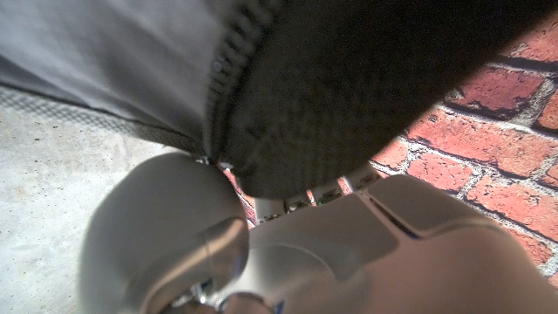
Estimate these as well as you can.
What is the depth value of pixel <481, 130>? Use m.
0.308
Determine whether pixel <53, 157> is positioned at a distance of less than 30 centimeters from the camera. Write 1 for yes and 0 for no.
0
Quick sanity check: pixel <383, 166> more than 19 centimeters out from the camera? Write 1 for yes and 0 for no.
1
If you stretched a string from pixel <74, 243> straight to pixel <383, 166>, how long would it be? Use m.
1.194
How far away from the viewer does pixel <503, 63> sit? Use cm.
27.9
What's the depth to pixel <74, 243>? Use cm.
82.2
